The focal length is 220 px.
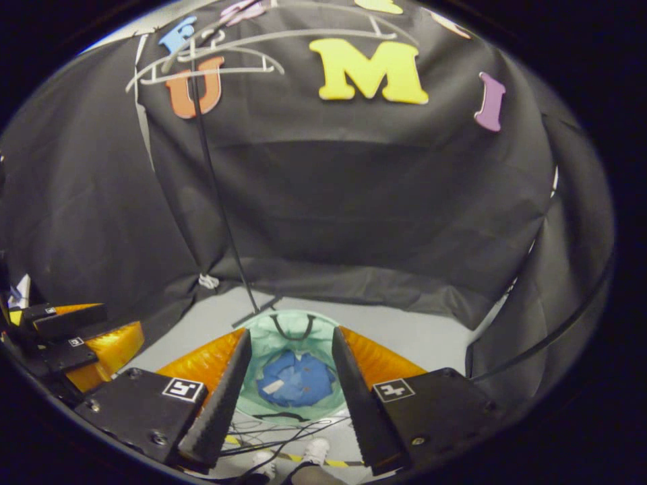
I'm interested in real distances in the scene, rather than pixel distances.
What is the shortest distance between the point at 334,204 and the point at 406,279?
0.564 metres

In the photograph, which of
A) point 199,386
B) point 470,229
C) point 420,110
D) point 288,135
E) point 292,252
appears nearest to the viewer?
point 199,386

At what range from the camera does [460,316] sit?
0.902 m

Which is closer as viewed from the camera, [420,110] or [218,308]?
[420,110]

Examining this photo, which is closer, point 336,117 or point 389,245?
point 336,117

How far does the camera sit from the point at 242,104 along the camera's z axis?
0.549 metres

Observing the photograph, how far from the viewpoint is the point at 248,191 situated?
0.782 meters

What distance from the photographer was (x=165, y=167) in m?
0.710

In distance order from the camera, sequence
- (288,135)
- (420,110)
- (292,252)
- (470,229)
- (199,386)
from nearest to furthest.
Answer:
(199,386), (420,110), (288,135), (470,229), (292,252)

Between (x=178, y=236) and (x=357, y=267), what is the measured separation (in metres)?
0.916

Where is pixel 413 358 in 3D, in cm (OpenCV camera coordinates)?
(43.6, 58.8, 78.8)

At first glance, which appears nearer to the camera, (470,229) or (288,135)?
(288,135)

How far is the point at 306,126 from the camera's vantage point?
591 mm

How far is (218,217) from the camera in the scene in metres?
0.911

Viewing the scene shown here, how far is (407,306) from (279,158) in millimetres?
982

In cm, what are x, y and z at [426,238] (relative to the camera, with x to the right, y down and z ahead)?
(42.2, -2.2, 80.2)

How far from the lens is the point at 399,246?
2.812 feet

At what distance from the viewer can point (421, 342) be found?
2.802ft

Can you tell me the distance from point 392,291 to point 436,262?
28.0 cm

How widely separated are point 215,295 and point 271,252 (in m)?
0.513

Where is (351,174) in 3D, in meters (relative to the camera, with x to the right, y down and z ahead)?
(0.099, -0.255, 0.684)

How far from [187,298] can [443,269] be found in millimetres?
1378

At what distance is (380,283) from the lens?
39.85 inches
